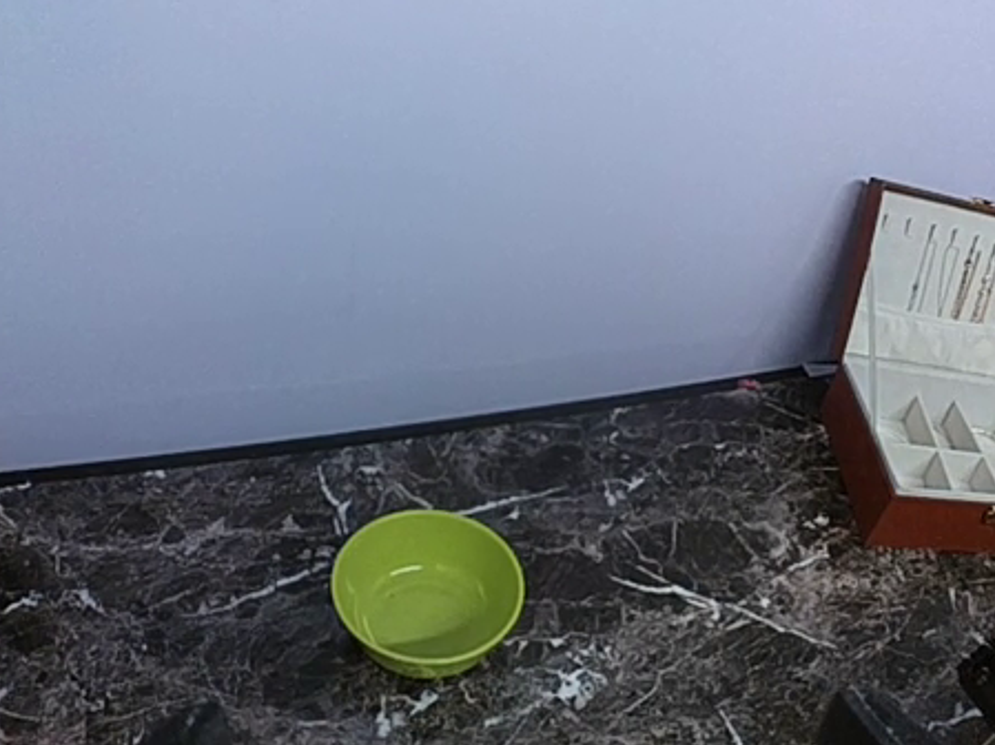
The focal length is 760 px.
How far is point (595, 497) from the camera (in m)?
0.574
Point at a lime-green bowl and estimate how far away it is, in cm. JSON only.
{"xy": [428, 584], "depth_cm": 47.0}
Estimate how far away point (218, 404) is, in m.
0.561
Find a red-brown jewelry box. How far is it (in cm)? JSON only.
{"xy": [956, 464], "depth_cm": 60.4}
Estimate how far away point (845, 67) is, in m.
0.570
